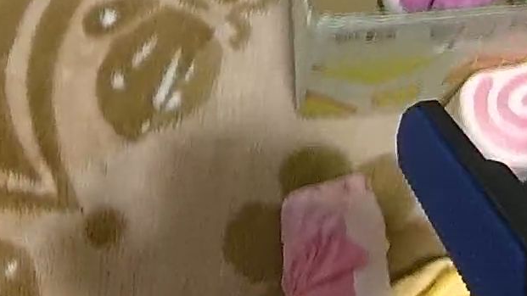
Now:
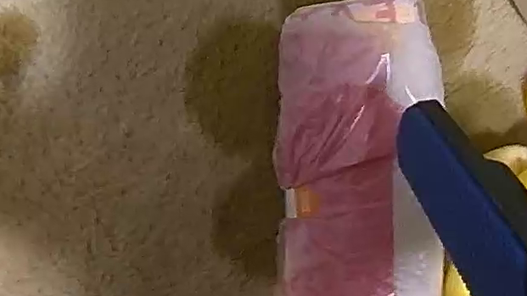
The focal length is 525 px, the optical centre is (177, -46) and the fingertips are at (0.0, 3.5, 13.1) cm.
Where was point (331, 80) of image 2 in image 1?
[312, 230]
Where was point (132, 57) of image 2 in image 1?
[187, 231]
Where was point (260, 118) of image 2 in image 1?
[272, 260]
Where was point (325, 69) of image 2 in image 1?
[308, 224]
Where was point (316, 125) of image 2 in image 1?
[305, 256]
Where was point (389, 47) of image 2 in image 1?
[347, 209]
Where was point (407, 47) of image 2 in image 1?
[359, 208]
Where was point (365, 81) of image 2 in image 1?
[333, 229]
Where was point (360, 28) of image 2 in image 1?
[328, 199]
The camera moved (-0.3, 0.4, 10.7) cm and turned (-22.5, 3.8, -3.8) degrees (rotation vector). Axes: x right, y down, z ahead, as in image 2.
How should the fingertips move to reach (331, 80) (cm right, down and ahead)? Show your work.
In image 1: (312, 230)
Lens distortion: too large to triangulate
Depth by eye ~ 14.0 cm
Right of the camera ~ 4.3 cm
Down from the camera ~ 3.5 cm
From the fingertips = (right, down, depth) - fingertips = (4.3, 3.5, 14.0) - (0.0, 3.5, 13.1) = (4.3, 0.0, 0.9) cm
Between the fingers? maybe
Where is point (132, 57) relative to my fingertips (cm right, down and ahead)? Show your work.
In image 1: (187, 231)
Lens distortion: too large to triangulate
Depth by eye ~ 16.7 cm
Right of the camera = (x - centre x) * depth / focal length = (132 - 177) * 16.7 / 525 = -1.4 cm
Down from the camera = (y - centre y) * depth / focal length = (57 - (-46)) * 16.7 / 525 = 3.3 cm
From the fingertips = (right, down, depth) - fingertips = (-1.4, 3.3, 16.7) - (0.0, 3.5, 13.1) = (-1.4, -0.2, 3.6) cm
Between the fingers? no
